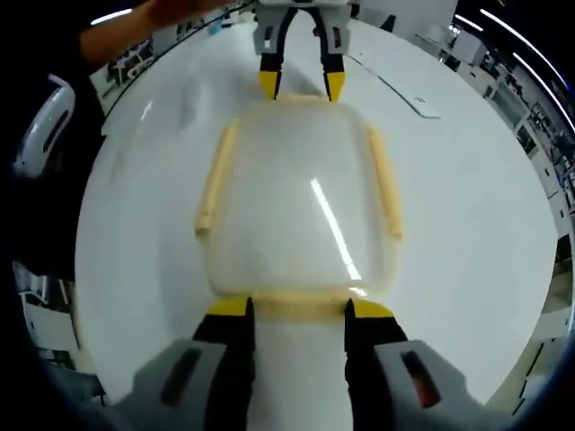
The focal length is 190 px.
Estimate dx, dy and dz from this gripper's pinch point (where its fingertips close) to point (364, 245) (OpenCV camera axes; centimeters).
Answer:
(3.9, -3.5, 0.8)

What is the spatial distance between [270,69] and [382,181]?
0.533ft

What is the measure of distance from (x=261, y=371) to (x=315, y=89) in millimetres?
311

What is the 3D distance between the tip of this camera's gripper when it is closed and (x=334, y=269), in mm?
24

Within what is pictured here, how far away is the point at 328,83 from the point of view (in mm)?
166

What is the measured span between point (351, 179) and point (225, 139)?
0.426 ft

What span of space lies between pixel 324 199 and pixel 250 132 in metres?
0.108

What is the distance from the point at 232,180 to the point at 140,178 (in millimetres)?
127

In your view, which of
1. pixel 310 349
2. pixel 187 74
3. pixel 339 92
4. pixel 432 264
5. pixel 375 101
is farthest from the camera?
pixel 187 74

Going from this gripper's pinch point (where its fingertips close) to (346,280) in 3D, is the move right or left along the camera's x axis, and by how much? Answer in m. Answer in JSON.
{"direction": "right", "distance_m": 0.024}

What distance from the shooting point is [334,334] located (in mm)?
111

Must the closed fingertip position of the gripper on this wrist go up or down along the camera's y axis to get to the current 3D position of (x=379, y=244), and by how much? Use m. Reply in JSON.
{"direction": "up", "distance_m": 0.035}

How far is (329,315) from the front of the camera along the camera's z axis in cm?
11.7

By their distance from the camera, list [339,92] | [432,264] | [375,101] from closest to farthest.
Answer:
1. [432,264]
2. [339,92]
3. [375,101]

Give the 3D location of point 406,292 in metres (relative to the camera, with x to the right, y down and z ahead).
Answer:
(0.085, 0.057, 0.121)

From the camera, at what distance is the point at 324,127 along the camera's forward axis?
0.599ft

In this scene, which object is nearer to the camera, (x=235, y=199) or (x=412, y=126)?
(x=235, y=199)

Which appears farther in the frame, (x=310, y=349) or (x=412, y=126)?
(x=412, y=126)

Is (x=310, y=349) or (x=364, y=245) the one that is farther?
(x=364, y=245)

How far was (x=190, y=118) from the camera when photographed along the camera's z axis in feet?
0.644

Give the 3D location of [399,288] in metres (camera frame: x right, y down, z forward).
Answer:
(0.078, 0.054, 0.122)

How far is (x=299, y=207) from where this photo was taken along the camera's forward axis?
147mm

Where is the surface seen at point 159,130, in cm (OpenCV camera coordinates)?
(-19.4, -12.3, 19.3)

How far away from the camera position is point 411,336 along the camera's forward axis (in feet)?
0.349

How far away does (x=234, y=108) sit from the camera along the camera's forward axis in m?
0.199

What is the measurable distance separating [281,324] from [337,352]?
0.045 meters

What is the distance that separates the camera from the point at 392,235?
5.43 inches
